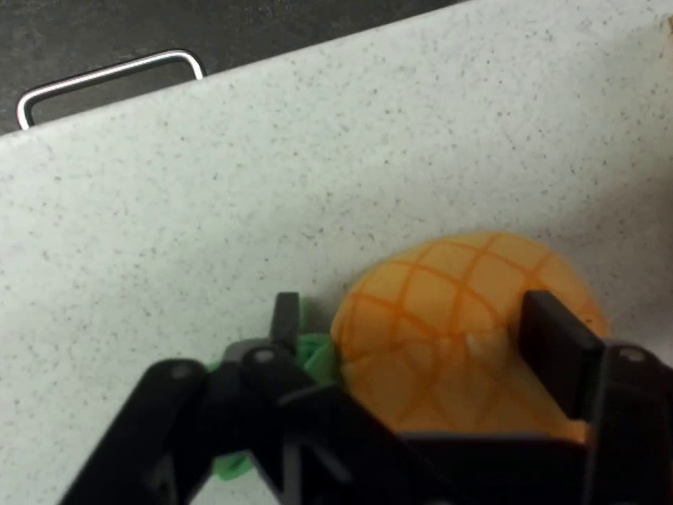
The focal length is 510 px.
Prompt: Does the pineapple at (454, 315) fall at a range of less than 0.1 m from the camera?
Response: no

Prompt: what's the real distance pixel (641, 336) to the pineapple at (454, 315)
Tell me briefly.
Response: Straight-line distance, pixel (641, 336) to the pineapple at (454, 315): 0.146 m.

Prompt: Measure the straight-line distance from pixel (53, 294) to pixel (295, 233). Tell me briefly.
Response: Going straight from pixel (53, 294) to pixel (295, 233) covers 0.097 m.

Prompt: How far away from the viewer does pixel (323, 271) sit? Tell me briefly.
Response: In camera coordinates, pixel (323, 271) has a depth of 0.218 m.

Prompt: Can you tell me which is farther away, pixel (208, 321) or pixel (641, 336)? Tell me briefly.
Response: In this photo, of pixel (208, 321) and pixel (641, 336), the more distant one is pixel (641, 336).

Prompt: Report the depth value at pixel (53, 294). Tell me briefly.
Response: From the viewpoint of this photo, pixel (53, 294) is 0.194 m away.

